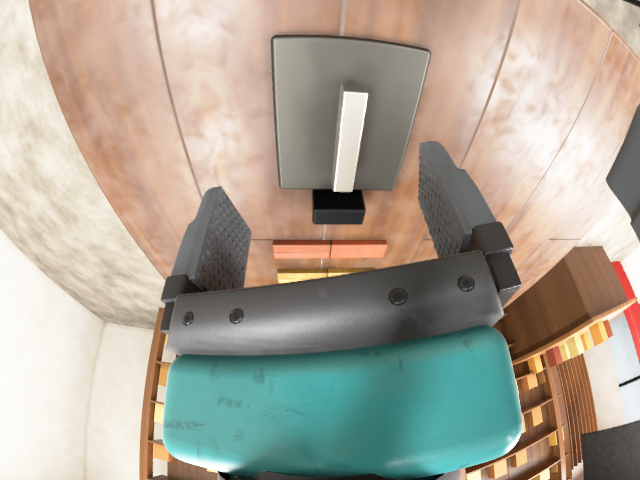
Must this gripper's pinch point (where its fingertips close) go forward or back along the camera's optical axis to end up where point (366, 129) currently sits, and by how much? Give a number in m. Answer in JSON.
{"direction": "forward", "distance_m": 0.081}

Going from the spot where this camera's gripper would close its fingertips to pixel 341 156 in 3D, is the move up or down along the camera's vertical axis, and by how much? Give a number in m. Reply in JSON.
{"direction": "up", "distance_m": 0.042}

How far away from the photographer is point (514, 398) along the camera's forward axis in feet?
0.130

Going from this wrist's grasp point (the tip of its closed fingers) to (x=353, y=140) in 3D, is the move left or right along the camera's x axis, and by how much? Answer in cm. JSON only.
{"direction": "right", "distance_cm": 2.3}

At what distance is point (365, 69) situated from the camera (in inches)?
6.59

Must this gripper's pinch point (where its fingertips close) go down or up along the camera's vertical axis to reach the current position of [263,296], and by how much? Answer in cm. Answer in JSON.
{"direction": "down", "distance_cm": 4.0}

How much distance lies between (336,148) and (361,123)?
3.1 centimetres

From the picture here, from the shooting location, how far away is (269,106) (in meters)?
0.198

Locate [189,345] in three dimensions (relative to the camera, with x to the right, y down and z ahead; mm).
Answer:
(-38, 30, 66)

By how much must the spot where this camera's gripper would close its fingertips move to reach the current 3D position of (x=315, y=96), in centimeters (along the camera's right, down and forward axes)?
(-0.6, -8.7, 5.6)

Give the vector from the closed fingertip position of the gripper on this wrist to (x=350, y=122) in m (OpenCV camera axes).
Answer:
(0.020, -0.061, 0.050)

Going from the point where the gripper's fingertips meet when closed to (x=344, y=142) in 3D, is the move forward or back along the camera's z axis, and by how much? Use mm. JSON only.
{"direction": "forward", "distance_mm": 64}

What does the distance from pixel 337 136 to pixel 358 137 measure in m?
0.017

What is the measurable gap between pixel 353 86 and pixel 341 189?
9.2 centimetres

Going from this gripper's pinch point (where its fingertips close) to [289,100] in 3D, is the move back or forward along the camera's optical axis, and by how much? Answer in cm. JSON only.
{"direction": "forward", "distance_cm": 5.8}

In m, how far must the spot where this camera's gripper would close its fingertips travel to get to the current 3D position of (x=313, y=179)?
0.129

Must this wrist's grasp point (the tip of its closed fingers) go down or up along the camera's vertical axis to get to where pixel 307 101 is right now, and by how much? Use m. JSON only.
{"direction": "up", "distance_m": 0.084}

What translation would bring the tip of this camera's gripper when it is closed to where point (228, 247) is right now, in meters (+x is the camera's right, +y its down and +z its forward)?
(-0.046, 0.028, -0.008)

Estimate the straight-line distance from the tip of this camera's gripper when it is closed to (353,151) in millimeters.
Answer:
87

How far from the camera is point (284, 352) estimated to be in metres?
0.061
